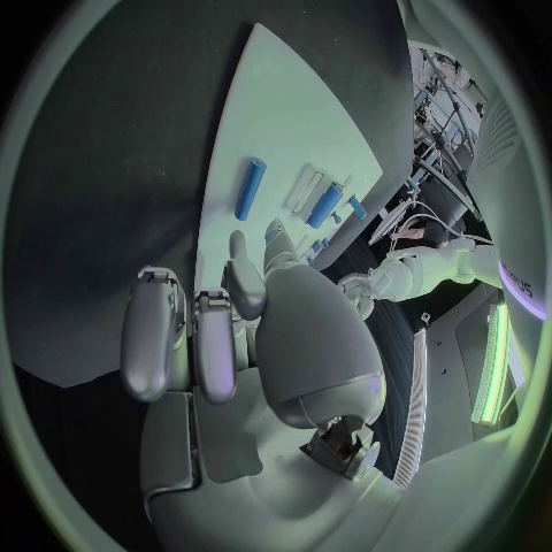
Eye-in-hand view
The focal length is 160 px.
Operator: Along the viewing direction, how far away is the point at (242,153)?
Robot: Depth: 0.111 m.
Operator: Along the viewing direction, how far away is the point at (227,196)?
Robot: Depth: 0.135 m.
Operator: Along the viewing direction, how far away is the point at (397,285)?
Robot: Depth: 0.316 m.
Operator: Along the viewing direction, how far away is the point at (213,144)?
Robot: Depth: 0.095 m.
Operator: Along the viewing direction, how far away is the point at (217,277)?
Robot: Depth: 0.230 m.
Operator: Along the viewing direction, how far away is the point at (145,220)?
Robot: Depth: 0.101 m.
